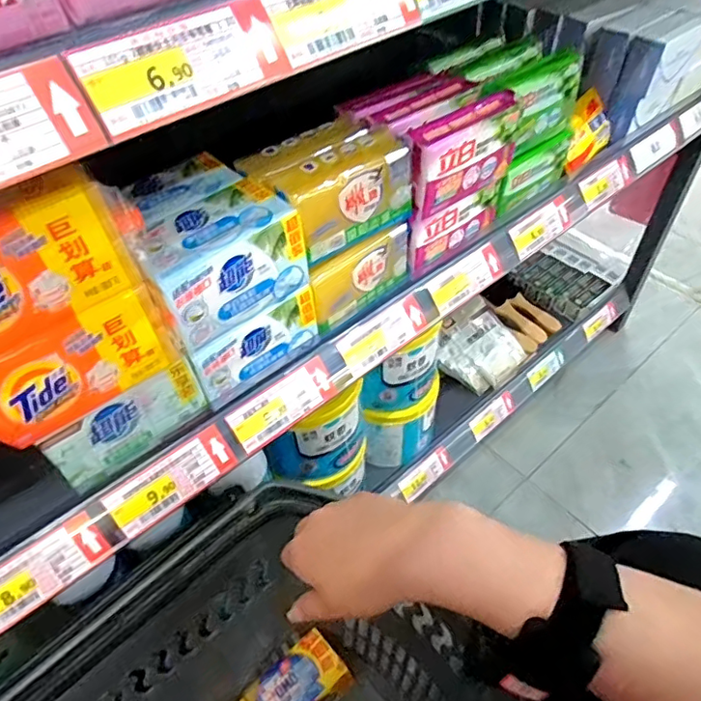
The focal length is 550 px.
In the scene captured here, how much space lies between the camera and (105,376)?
1.104 feet

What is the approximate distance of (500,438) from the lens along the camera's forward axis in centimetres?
91.3

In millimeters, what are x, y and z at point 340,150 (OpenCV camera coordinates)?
(-8, -149, 408)

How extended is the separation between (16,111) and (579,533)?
0.863 m

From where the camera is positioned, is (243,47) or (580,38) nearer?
(243,47)

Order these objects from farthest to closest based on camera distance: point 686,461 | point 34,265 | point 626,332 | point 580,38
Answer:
point 626,332
point 686,461
point 580,38
point 34,265

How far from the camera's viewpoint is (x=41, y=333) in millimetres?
301

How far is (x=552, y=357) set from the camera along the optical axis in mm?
941

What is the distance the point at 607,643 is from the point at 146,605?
35.3cm

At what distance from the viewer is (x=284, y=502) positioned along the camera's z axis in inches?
18.96

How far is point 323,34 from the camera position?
27.6 centimetres

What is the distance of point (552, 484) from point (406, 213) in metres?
0.612

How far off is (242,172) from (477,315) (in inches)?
23.42

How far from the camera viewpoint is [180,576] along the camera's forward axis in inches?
17.96

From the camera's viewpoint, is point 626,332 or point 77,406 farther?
point 626,332

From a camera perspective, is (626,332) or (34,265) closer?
(34,265)

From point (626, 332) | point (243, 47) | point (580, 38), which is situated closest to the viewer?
point (243, 47)

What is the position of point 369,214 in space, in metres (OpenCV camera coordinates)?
(0.015, -0.105, 0.425)

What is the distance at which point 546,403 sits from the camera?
0.933 metres

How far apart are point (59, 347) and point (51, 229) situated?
68 mm

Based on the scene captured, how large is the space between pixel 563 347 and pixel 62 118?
88.7cm

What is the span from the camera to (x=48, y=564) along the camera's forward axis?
36.9 centimetres

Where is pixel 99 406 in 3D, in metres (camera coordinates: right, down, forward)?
(-0.161, 0.036, 0.351)
